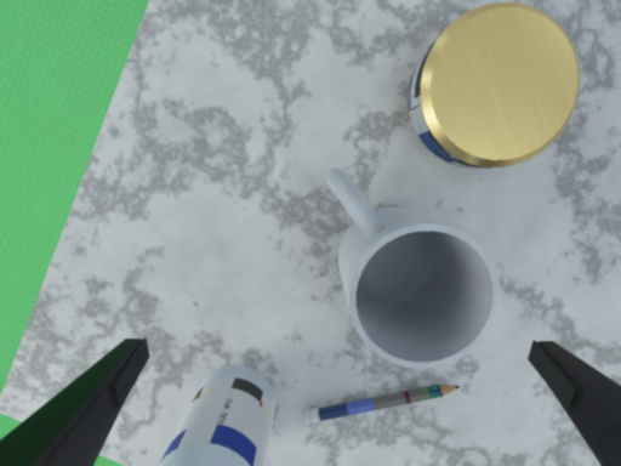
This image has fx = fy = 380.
The estimated depth of the can @ (495, 86) from the camera is 201 mm.
The can @ (495, 86) lies at a distance from the pencil @ (376, 403) of about 209 mm.
From the look of it, the pencil @ (376, 403) is 259 mm from the camera.
From the lens, the mug @ (412, 282) is about 250 mm away.
